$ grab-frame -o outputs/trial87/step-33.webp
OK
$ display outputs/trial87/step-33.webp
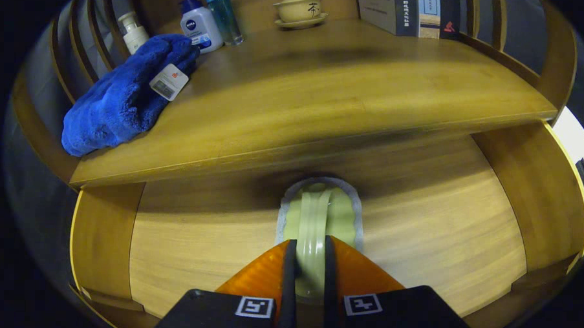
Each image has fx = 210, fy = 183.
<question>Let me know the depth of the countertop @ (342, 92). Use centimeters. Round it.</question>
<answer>13 centimeters</answer>
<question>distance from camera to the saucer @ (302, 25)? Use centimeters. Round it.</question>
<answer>27 centimeters</answer>
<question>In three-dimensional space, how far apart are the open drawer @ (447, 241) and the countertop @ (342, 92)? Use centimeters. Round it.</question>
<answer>18 centimeters</answer>
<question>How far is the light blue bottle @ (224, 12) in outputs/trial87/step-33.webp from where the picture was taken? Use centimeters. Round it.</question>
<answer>24 centimeters</answer>
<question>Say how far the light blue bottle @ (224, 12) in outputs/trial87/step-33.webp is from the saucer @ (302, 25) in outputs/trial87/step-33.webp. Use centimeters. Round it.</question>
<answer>13 centimeters</answer>
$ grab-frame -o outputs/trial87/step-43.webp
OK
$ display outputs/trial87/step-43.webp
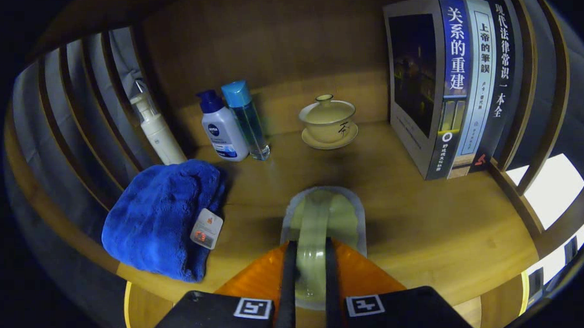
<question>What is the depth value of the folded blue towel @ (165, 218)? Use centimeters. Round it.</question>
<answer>18 centimeters</answer>
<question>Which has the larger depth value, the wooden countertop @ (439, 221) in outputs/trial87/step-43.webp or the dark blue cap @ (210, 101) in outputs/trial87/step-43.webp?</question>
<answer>the dark blue cap</answer>
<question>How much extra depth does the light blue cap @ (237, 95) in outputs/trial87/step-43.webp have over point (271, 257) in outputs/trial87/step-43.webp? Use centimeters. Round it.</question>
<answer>15 centimeters</answer>
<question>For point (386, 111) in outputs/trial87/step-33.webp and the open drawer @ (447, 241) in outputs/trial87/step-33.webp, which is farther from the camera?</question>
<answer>the open drawer @ (447, 241) in outputs/trial87/step-33.webp</answer>
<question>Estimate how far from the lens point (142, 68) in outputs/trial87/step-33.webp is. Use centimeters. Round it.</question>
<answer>14 centimeters</answer>
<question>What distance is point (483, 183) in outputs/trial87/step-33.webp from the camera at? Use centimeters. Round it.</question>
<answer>17 centimeters</answer>
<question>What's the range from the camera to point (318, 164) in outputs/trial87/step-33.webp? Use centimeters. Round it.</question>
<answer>23 centimeters</answer>
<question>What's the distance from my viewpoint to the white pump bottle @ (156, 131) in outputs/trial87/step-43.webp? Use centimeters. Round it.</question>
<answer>31 centimeters</answer>
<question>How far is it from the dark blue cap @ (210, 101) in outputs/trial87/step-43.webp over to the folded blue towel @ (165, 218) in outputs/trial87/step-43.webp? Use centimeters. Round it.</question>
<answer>20 centimeters</answer>
